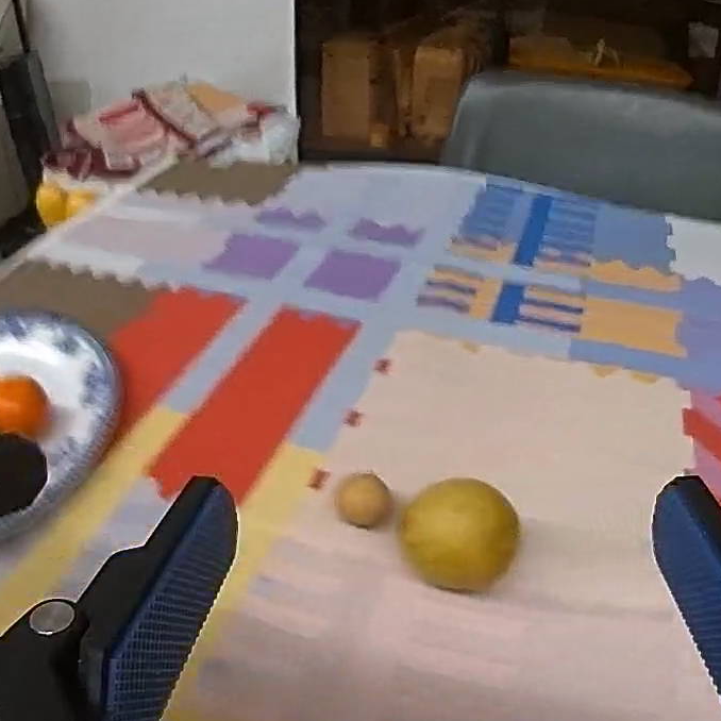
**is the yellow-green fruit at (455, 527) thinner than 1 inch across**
no

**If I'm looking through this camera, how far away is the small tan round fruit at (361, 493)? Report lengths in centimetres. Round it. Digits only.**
29

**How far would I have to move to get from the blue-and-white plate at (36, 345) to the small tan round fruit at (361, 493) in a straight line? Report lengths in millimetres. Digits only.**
263

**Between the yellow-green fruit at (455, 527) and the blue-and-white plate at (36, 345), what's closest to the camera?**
yellow-green fruit

